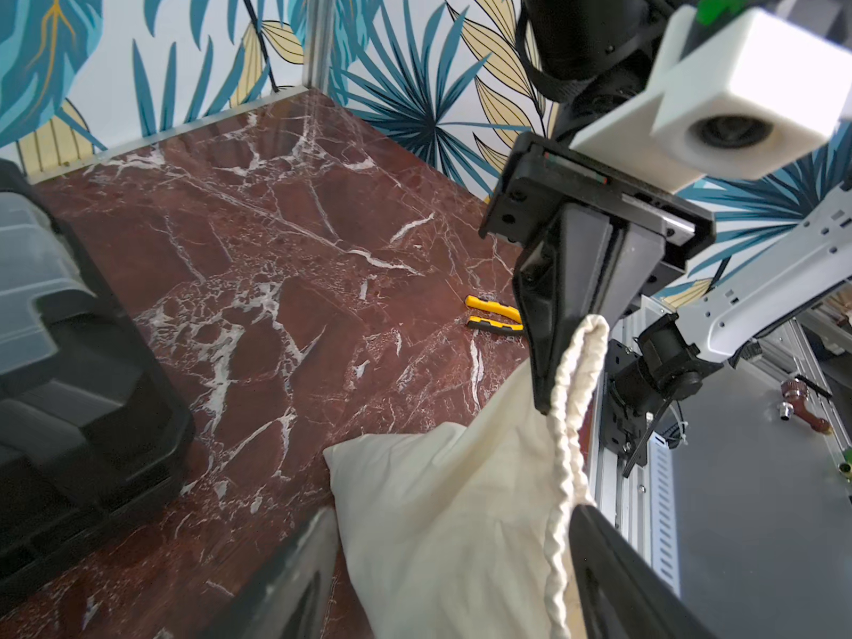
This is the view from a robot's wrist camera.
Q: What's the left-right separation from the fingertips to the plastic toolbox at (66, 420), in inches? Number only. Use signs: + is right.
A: -6.6
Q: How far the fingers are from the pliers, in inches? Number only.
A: 16.8
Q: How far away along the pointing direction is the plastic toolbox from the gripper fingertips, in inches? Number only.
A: 2.3
